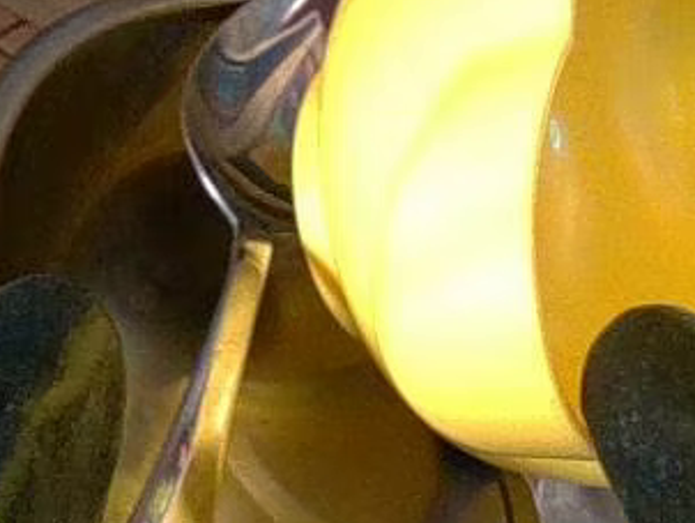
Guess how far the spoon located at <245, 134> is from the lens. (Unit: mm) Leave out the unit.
158
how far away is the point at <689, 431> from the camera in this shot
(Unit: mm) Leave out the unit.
85
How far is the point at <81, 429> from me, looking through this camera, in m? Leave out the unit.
0.08
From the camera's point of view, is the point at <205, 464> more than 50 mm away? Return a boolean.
True
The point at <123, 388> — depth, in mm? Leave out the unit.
98
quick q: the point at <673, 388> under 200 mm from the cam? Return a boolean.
True
